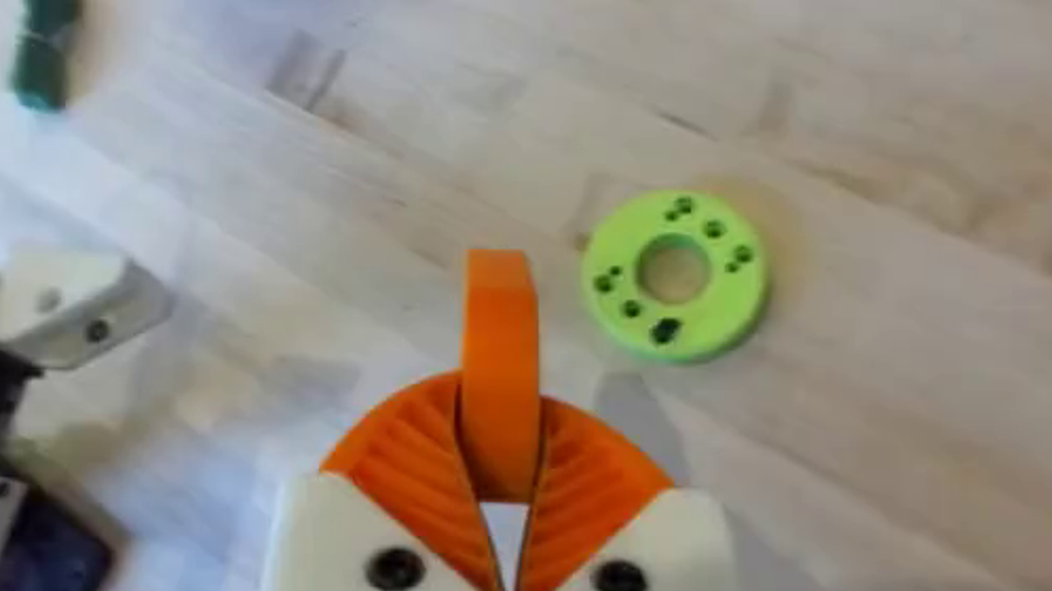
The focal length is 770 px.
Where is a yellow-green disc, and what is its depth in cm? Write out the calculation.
Location: (679, 332)
Edge pixels: (581, 275), (767, 275)
Span in pixels = 767 - 581 = 186 px
Real span ≈ 9.0 cm
Depth = focal length × real span / span in pixels = 770 × 9.0 / 186 = 37.3 cm
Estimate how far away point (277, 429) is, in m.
0.441
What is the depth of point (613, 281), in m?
0.392
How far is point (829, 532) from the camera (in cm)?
35.6
